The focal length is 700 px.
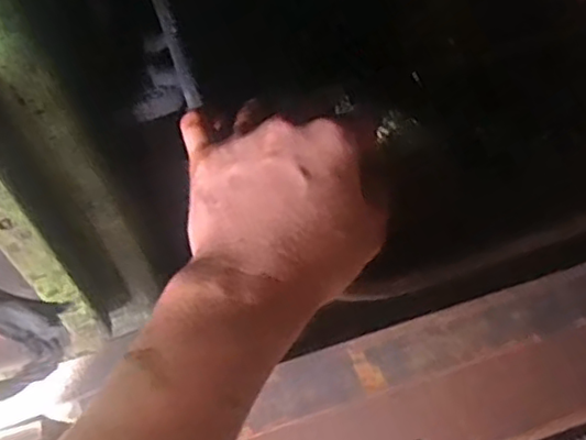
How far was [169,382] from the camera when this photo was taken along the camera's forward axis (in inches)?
10.69

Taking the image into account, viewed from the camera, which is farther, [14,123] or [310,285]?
[14,123]

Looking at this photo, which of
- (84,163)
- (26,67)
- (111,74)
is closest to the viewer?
(26,67)

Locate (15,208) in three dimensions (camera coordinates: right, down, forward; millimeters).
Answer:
(-158, -7, 404)

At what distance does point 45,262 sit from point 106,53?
0.28 m

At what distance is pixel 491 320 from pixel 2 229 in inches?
15.58

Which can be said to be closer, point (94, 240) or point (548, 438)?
point (94, 240)

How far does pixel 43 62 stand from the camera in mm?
391

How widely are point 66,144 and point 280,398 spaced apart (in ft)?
0.90

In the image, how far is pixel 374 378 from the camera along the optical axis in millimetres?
582

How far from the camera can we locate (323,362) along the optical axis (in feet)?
1.92

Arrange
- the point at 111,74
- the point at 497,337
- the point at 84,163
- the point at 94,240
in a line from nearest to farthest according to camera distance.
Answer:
the point at 84,163, the point at 94,240, the point at 497,337, the point at 111,74

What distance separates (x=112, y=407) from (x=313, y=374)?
1.114ft

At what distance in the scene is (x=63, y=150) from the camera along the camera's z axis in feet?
1.43

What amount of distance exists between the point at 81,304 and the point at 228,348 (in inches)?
10.14

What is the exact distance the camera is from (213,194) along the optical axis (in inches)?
13.61

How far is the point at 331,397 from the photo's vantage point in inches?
22.78

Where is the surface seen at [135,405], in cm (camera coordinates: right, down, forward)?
(-5.9, 6.9, 26.3)

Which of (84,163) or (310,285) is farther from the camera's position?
(84,163)

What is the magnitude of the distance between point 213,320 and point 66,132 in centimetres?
19.7

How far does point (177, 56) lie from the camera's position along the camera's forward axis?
0.47 m

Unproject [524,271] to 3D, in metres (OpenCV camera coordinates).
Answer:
(0.206, 0.045, 0.621)

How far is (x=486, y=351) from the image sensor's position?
1.930 ft
